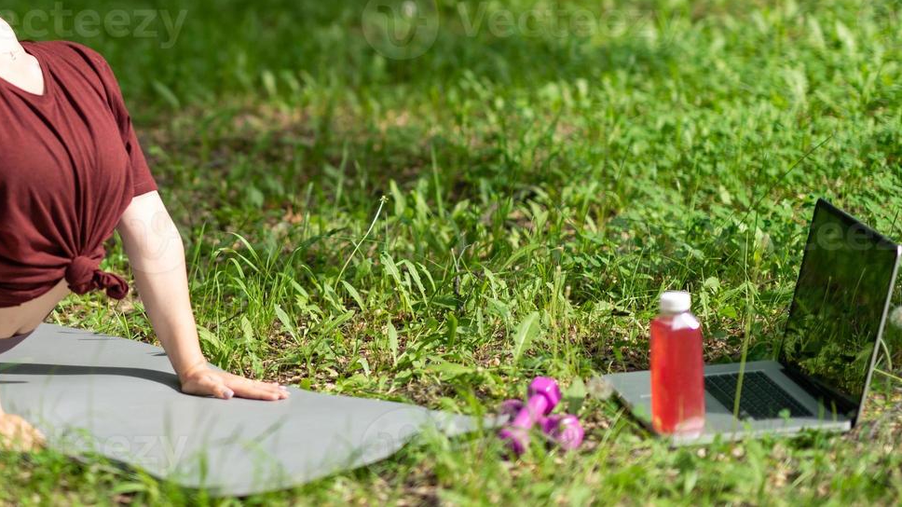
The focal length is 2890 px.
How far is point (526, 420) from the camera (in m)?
6.465
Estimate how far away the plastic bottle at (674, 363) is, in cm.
638.3
